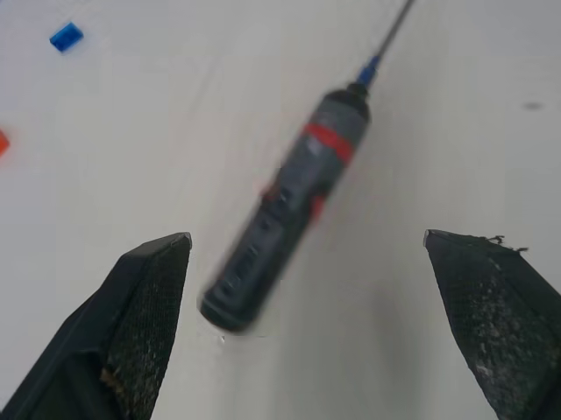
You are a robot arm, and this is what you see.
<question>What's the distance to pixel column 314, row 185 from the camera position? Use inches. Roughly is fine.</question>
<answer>7in</answer>
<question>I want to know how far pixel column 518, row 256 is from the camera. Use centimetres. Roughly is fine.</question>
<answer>7cm</answer>
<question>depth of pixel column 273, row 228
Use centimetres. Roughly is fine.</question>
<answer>17cm</answer>
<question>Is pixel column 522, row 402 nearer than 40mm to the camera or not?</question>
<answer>no</answer>
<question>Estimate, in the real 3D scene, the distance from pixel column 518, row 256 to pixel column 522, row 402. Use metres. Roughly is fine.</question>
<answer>0.03m</answer>
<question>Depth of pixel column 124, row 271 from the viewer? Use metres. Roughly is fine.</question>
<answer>0.07m</answer>
